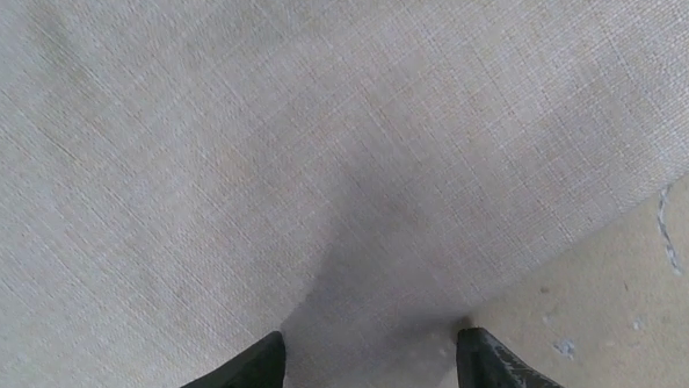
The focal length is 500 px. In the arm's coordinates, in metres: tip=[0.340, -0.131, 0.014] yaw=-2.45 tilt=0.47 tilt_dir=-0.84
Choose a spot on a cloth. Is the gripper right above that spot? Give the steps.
Cloth: pixel (232, 156)
Where the gripper would land: (379, 334)
Offset right in the picture ≈ -0.037 m
Offset up in the picture ≈ 0.054 m
Picture right, in the arm's axes = (cos(yaw), sin(yaw)) = (cos(-2.45), sin(-2.45)) = (-0.770, -0.638)
Picture up, in the arm's axes = (-sin(yaw), cos(yaw)) = (0.638, -0.770)
Move = offset right × picture right + offset up × picture up = -0.037 × (-0.770, -0.638) + 0.054 × (0.638, -0.770) = (0.063, -0.018) m
New position = tip + move = (0.340, -0.131) + (0.063, -0.018) = (0.403, -0.149) m
Distance to move = √(0.063² + (-0.018)²) = 0.066 m
Lined up (within 0.02 m)? 0.066 ≥ 0.02, so no
